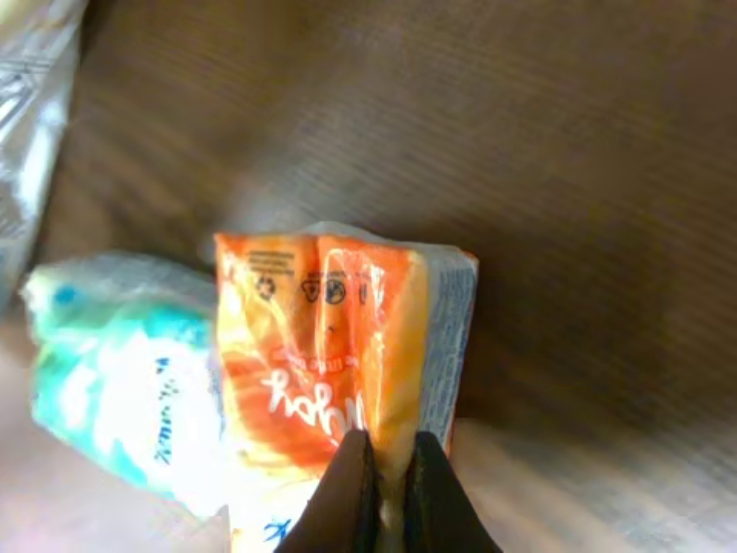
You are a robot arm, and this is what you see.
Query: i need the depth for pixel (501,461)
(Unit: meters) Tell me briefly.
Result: 0.103 meters.
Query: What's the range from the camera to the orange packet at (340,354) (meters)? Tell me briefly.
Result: It's 0.090 meters away.
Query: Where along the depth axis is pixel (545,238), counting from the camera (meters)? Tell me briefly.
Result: 0.093 meters or so.
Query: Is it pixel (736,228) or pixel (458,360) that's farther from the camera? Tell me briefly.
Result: It would be pixel (458,360).
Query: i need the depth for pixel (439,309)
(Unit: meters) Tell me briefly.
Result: Looks like 0.090 meters.
